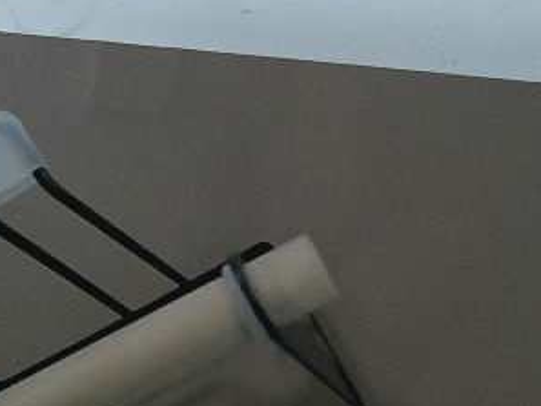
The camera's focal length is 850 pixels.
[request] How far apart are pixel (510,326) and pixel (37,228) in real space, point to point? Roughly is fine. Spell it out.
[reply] Twenty centimetres.
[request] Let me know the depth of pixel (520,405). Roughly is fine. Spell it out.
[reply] Thirty-one centimetres.
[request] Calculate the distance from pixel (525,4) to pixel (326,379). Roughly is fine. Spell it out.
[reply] Twenty-one centimetres.
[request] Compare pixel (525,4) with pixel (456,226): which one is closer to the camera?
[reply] Pixel (456,226).
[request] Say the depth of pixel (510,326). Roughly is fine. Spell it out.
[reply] Thirty-two centimetres.
